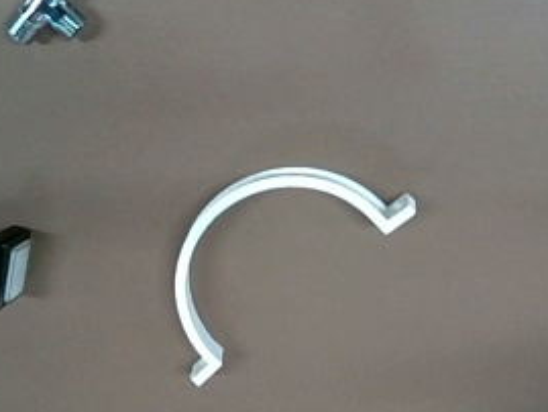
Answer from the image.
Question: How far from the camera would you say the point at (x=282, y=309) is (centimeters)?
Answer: 56.2 centimetres or so.

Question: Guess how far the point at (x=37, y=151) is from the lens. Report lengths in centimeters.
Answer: Depth: 53.1 centimetres.

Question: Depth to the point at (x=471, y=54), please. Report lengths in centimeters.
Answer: It's 50.7 centimetres away.

